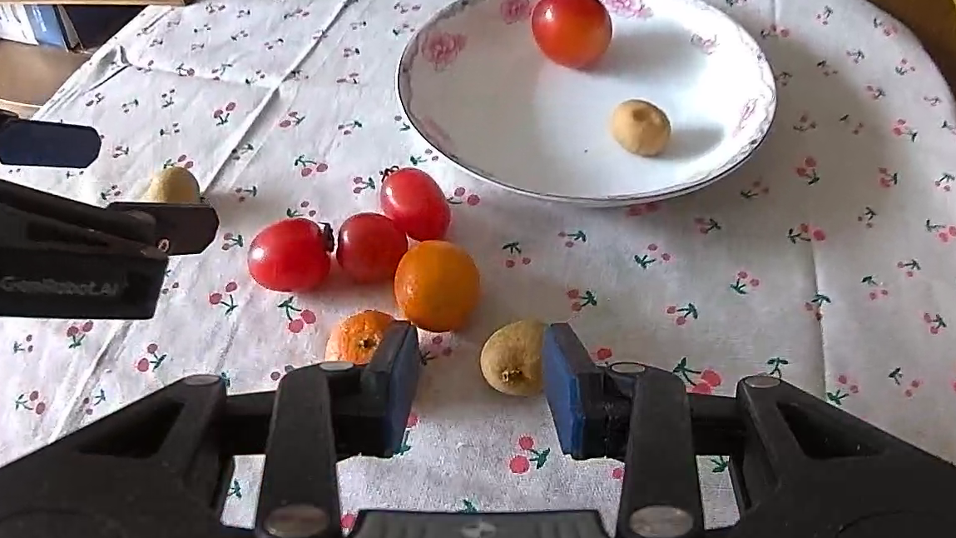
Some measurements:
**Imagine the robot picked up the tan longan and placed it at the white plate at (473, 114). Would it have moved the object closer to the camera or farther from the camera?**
farther

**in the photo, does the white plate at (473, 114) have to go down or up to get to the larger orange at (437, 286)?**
down

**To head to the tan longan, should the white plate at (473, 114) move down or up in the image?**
down

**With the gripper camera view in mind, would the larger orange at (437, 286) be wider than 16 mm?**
yes

